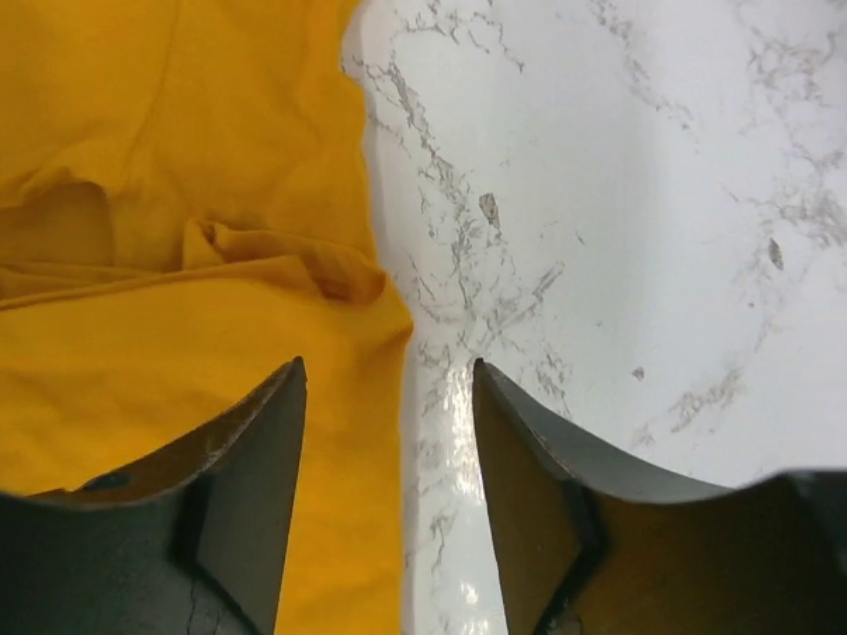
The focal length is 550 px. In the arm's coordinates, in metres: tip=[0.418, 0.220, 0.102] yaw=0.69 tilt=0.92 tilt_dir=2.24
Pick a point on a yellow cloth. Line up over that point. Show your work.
Yellow cloth: pixel (162, 238)
Where the gripper would land: (385, 362)
Gap right in the picture ≈ -0.084 m
Gap up in the picture ≈ 0.047 m
Picture right, in the arm's axes = (cos(yaw), sin(yaw)) = (cos(0.69), sin(0.69)) = (0.771, 0.637)
Picture up, in the arm's axes = (-sin(yaw), cos(yaw)) = (-0.637, 0.771)
Move = gap right × picture right + gap up × picture up = -0.084 × (0.771, 0.637) + 0.047 × (-0.637, 0.771) = (-0.095, -0.017) m
Goal = tip + move = (0.418, 0.220) + (-0.095, -0.017) = (0.323, 0.203) m
Length of the move = √((-0.095)² + (-0.017)²) = 0.097 m
Lined up before the move (within 0.02 m)? 0.097 ≥ 0.02, so no
